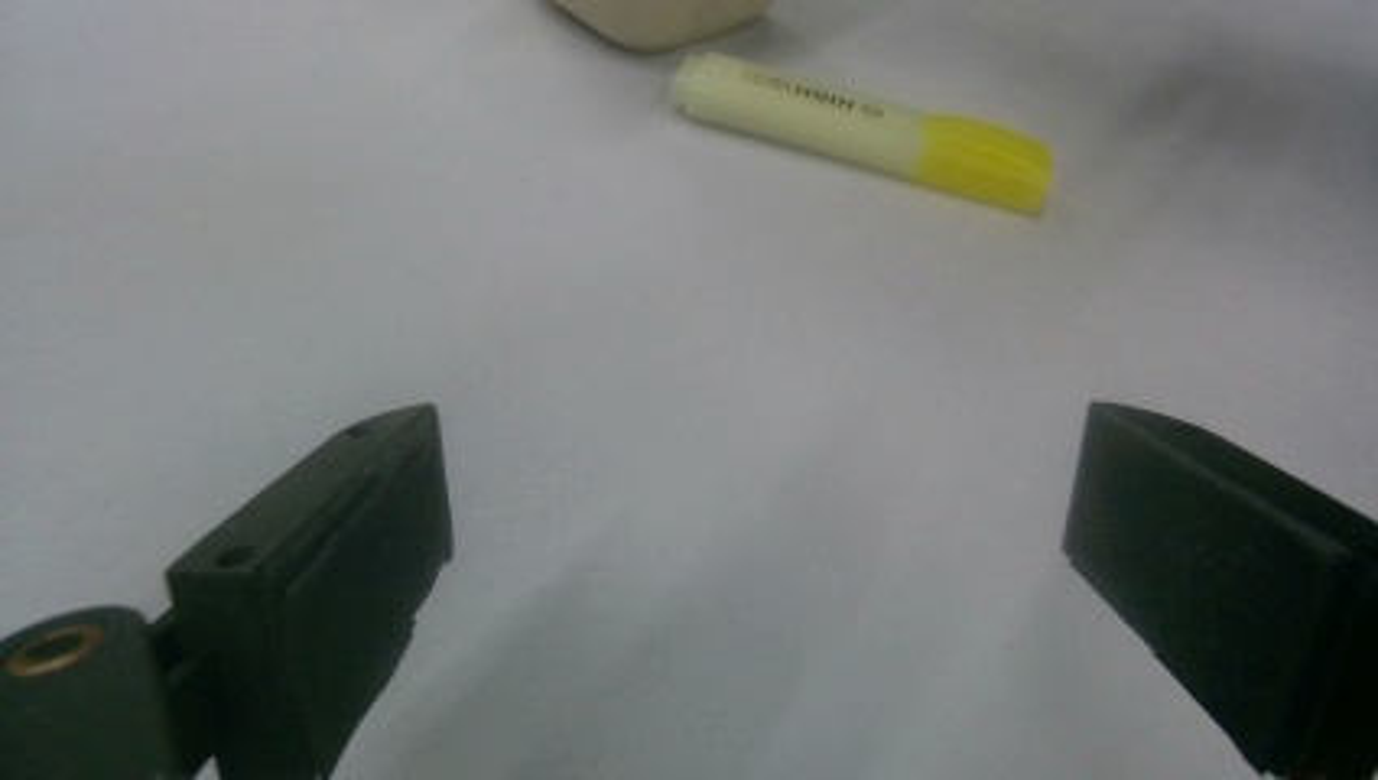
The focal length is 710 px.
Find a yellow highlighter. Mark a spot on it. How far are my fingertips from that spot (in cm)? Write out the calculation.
Where the fingertips would meet: at (749, 437), depth ≈ 11.4 cm
Yellow highlighter: at (963, 154), depth ≈ 21.3 cm
Ahead = object depth - fingertip depth = 21.3 - 11.4 = 9.9 cm
Right of the fingertips ≈ 7.3 cm
Down from the fingertips ≈ -7.9 cm
Total distance = √(ahead² + right² + down²) = √(9.9² + 7.3² + (-7.9)²) = 14.6 cm
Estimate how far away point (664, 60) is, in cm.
25.2
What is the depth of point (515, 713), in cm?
11.9
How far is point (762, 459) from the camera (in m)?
0.155
